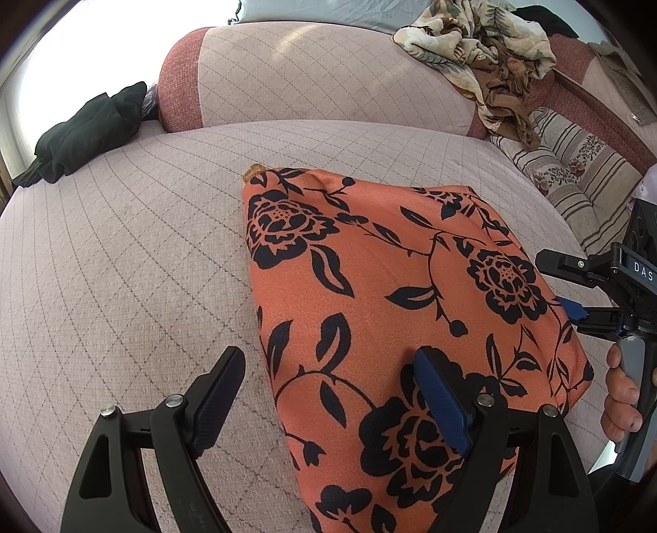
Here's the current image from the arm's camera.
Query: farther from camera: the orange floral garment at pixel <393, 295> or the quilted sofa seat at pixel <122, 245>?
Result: the quilted sofa seat
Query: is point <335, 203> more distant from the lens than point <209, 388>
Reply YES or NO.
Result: YES
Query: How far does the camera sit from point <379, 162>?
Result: around 31.0 centimeters
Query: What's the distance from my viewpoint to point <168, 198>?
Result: around 22.9 centimeters
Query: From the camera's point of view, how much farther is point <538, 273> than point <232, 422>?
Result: around 2.6 centimeters
